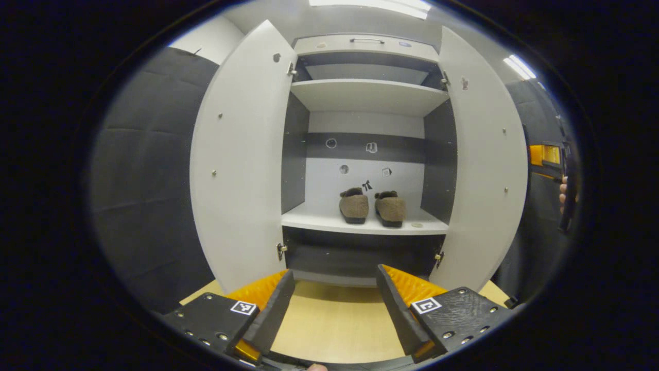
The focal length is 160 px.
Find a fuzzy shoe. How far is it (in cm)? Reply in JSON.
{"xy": [353, 205], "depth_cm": 42.3}
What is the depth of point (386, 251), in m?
0.65
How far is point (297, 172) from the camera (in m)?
0.59
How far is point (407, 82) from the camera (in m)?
0.53
